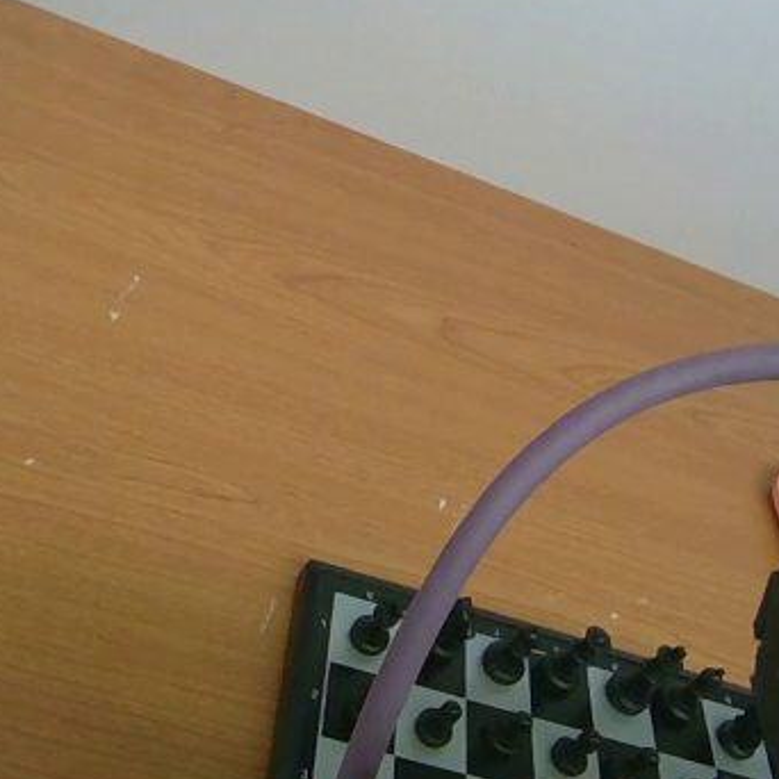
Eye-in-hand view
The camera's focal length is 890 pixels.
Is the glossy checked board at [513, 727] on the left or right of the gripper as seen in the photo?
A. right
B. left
A. right
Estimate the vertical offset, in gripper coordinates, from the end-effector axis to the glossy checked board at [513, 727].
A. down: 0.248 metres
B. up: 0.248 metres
A. down: 0.248 metres
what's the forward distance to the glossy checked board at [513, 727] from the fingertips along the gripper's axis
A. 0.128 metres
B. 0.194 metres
B. 0.194 metres
